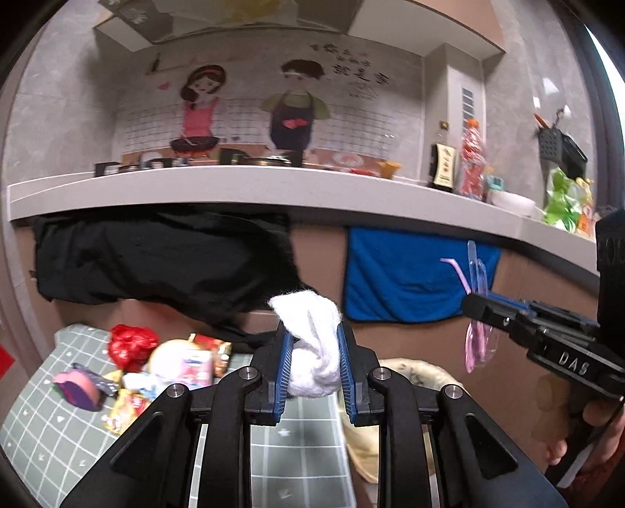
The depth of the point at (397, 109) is 80 cm.
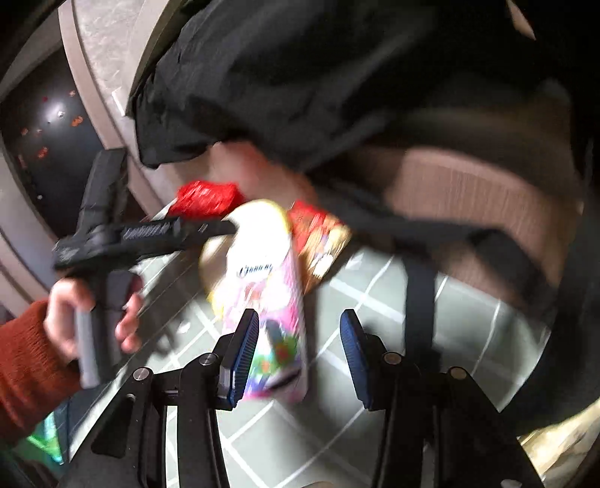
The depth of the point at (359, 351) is 8 cm.
